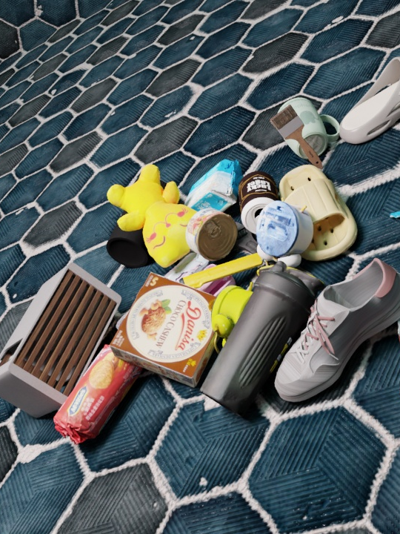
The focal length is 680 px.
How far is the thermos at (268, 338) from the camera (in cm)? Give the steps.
Opposite edges: (296, 269), (226, 408)
True span across the line of sight ≈ 22.0 cm
Apparent span = sqrt((296 - 226)^2 + (408 - 269)^2) = 156 px
Distance from the camera = focal length * true span / apparent span = 680 * 22.0 / 156 = 95.9 cm
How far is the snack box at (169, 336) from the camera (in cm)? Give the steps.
Opposite edges: (125, 314), (214, 349)
True span across the line of sight ≈ 15.0 cm
Apparent span = sqrt((214 - 125)^2 + (349 - 314)^2) = 96 px
Distance from the camera = focal length * true span / apparent span = 680 * 15.0 / 96 = 106.2 cm
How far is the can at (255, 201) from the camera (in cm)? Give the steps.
Opposite edges: (254, 171), (254, 234)
True span across the line of sight ≈ 11.2 cm
Apparent span = 234 - 171 = 63 px
Distance from the camera = focal length * true span / apparent span = 680 * 11.2 / 63 = 120.9 cm
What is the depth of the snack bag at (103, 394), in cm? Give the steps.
Opposite edges: (121, 359), (67, 437)
True span across the line of sight ≈ 15.1 cm
Apparent span = sqrt((121 - 67)^2 + (437 - 359)^2) = 95 px
Distance from the camera = focal length * true span / apparent span = 680 * 15.1 / 95 = 108.1 cm
